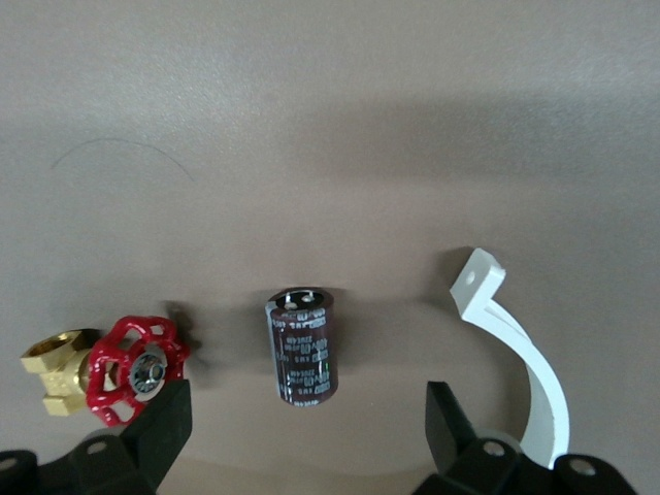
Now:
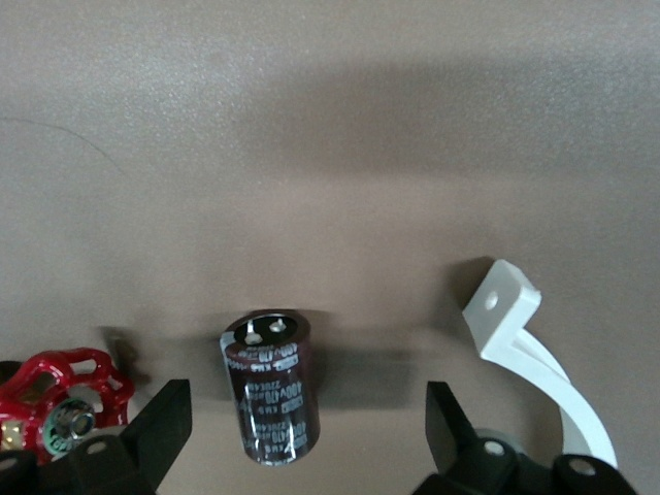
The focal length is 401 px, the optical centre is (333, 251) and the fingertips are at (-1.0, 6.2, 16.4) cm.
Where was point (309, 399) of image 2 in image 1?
[331, 354]
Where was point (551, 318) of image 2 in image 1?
[518, 295]
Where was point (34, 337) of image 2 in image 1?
[111, 309]
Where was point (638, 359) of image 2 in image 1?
[586, 328]
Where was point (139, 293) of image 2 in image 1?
[198, 273]
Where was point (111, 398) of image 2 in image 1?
[174, 356]
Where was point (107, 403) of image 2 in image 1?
[171, 360]
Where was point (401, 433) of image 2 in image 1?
[401, 386]
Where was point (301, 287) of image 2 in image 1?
[326, 269]
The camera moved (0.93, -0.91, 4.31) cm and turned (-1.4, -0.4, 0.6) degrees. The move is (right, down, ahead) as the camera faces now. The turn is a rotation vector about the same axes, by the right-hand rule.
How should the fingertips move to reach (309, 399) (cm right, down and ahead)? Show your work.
In image 1: (331, 354)
Lens distortion: small
Without the rotation = (331, 354) rotated by (1.4, 0.4, -0.6) degrees = (335, 344)
Parallax in y = 344 - 399 = -55 px
Pixels from centre = 344 - 251 = 93 px
Depth = (focal length * move down - pixels from centre * move ahead) / parallax = (401 * (-0.91) - 93 * 4.31) / (-55) = (-364.91 - 400.83) / (-55) = -765.74 / (-55) = 13.9 cm
Right of the camera = (x - centre x) * depth / focal length = (309 - 333) * 13.9 / 401 = -0.8 cm
Down from the camera = (y - centre y) * depth / focal length = (399 - 251) * 13.9 / 401 = 5.1 cm
Offset = (right, down, depth) - fingertips = (-0.8, 5.1, 13.9) - (-1.0, 6.2, 16.4) = (0.2, -1.1, -2.5) cm
Would closing now pinch that exact spot? maybe
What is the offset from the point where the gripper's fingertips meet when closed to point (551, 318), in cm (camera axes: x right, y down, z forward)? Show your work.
In image 1: (518, 295)
Lens distortion: small
Without the rotation = (518, 295) rotated by (1.4, 0.4, -0.6) degrees = (521, 283)
Parallax in y = 283 - 318 = -35 px
Pixels from centre = 283 - 251 = 32 px
Depth = (focal length * move down - pixels from centre * move ahead) / parallax = (401 * (-0.91) - 32 * 4.31) / (-35) = (-364.91 - 137.92) / (-35) = -502.83 / (-35) = 14.4 cm
Right of the camera = (x - centre x) * depth / focal length = (551 - 333) * 14.4 / 401 = 7.8 cm
Down from the camera = (y - centre y) * depth / focal length = (318 - 251) * 14.4 / 401 = 2.4 cm
Offset = (right, down, depth) - fingertips = (7.8, 2.4, 14.4) - (-1.0, 6.2, 16.4) = (8.8, -3.8, -2.0) cm
Would closing now pinch that exact spot? no
